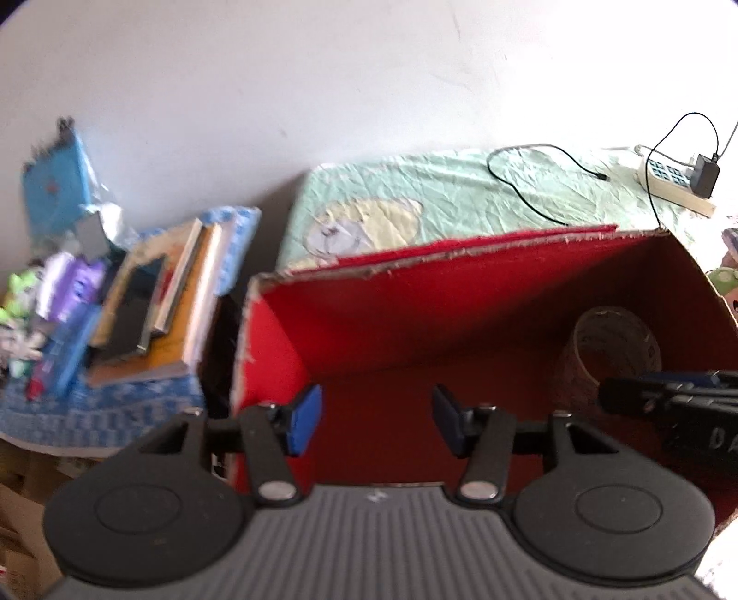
Checking: how far is the point at x=360, y=557 from my camera right now?

43 mm

State how much farther from the camera the point at x=620, y=123 is than the point at x=558, y=486.

425 mm

Depth of the point at x=311, y=510 from the viewer?

54 mm

Which is further off, the point at x=566, y=54 or the point at x=171, y=346?

The point at x=566, y=54

Less than 980 mm from the camera: is that where the point at x=393, y=222 is?

Yes

